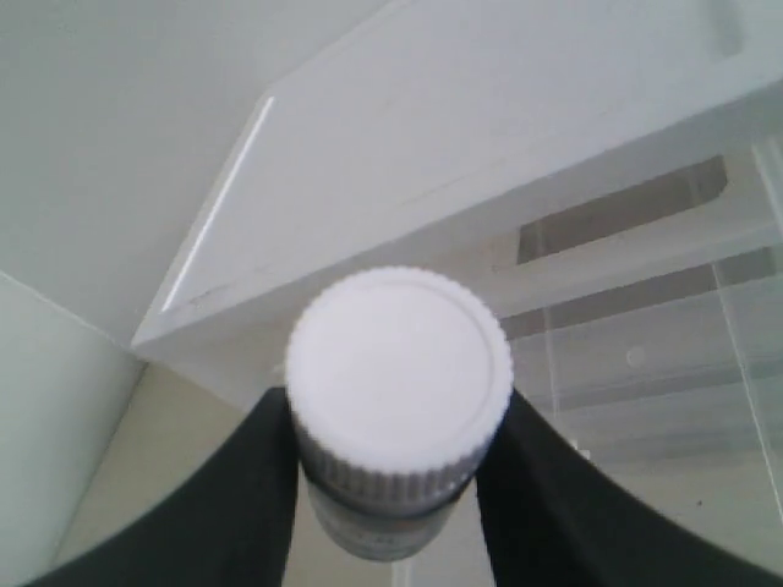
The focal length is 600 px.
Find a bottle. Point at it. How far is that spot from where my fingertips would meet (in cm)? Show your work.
Where the fingertips would meet: at (386, 427), depth ≈ 12.0 cm
Bottle: at (398, 357), depth ≈ 10.0 cm
Forward = object depth − fingertip depth = 10.0 − 12.0 = -2.0 cm
Right of the fingertips ≈ 0.2 cm
Down from the fingertips ≈ -1.7 cm
Distance = √(forward² + right² + down²) = √((-2.0)² + 0.2² + (-1.7)²) = 2.6 cm
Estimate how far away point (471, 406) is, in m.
0.095
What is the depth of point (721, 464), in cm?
34.2
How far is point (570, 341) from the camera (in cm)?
29.2
